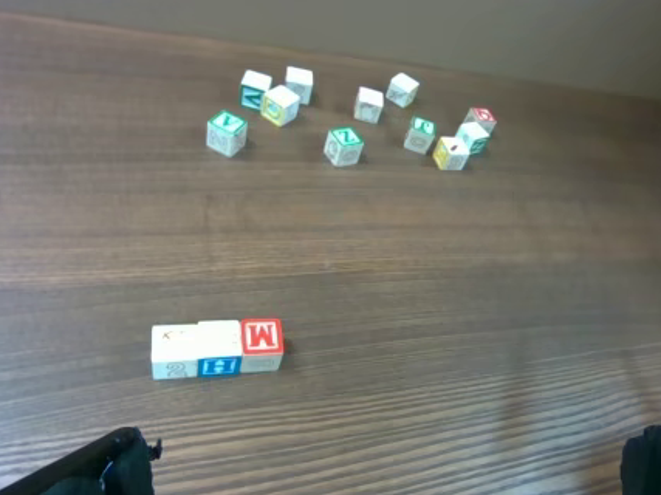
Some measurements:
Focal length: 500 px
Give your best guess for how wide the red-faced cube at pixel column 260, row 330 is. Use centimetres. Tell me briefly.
Somewhere near 2.8 cm.
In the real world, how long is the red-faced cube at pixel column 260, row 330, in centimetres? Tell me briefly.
4.1 cm.
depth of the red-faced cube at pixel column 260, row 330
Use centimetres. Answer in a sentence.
I'd say 38.1 cm.
